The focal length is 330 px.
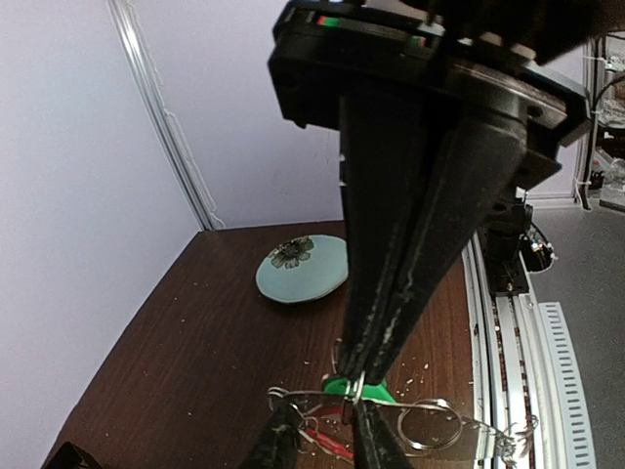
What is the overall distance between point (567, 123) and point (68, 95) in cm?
80.6

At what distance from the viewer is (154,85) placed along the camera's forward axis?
718 millimetres

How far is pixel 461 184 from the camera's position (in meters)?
0.073

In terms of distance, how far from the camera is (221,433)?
1.339 feet

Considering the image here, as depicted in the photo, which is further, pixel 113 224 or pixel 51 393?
pixel 113 224

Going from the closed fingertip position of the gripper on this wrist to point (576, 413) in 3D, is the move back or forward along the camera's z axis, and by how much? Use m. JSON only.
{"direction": "forward", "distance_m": 0.197}

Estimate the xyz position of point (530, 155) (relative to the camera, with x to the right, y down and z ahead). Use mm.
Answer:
(73, -31, 97)

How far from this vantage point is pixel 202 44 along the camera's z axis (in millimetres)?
632

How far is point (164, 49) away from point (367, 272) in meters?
0.858

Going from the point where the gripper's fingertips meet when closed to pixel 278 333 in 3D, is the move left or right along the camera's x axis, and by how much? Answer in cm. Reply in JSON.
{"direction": "left", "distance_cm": 7.5}

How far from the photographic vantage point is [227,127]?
76.3 cm

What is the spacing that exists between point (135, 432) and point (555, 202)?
96.4 centimetres

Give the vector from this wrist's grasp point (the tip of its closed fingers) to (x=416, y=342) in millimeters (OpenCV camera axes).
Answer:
(141, 94, 370)

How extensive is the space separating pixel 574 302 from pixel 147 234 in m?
0.918

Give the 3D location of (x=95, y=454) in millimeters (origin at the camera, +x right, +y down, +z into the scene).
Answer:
(-388, 359, 389)

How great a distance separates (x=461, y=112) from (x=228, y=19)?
731 mm

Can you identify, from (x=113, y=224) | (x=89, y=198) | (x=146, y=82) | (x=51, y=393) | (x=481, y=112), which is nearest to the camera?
(x=481, y=112)

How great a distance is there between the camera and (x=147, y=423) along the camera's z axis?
0.436m

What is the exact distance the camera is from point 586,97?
2.85 inches

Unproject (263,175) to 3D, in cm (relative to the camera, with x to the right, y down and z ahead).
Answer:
(-15.2, -17.8, 82.9)

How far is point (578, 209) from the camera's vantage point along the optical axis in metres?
0.584

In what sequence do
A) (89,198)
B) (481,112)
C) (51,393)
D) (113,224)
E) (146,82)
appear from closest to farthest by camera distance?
1. (481,112)
2. (51,393)
3. (89,198)
4. (113,224)
5. (146,82)

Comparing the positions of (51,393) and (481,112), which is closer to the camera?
(481,112)

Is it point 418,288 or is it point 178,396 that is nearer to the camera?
point 418,288

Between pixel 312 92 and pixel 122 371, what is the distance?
0.671 meters

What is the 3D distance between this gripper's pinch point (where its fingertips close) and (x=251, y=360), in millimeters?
455

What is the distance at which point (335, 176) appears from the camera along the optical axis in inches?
30.65
